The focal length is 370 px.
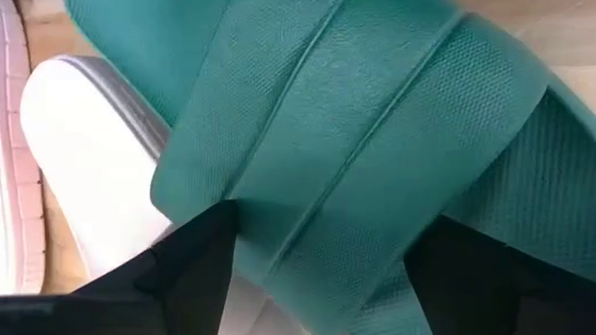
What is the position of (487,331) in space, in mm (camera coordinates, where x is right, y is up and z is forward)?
(35, -31, 71)

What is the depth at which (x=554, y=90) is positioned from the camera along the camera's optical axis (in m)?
0.093

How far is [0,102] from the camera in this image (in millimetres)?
232

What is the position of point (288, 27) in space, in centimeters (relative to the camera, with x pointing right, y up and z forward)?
(-0.2, 3.5, 9.2)

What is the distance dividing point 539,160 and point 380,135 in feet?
0.145

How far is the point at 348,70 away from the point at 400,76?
12 mm

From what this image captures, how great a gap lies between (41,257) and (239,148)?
22.3cm

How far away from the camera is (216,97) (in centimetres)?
10.3

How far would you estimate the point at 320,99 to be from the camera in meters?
0.091

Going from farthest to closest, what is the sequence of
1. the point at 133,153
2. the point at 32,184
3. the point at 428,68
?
1. the point at 32,184
2. the point at 133,153
3. the point at 428,68

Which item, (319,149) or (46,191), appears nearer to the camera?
(319,149)

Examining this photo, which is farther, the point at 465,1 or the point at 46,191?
the point at 46,191

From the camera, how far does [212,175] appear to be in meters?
0.107

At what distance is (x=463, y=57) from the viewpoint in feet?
0.267

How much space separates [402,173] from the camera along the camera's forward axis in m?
0.089

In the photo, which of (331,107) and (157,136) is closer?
(331,107)

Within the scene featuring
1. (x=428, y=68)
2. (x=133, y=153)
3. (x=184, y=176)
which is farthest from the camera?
(x=133, y=153)

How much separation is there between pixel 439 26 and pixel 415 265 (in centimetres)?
5.8

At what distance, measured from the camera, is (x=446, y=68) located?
0.270 ft

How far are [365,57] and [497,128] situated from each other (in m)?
0.033

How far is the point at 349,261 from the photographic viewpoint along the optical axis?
0.097 m

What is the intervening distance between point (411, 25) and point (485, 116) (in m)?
0.026

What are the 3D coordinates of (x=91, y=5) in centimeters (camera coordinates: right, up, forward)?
(-7.6, 6.0, 13.2)
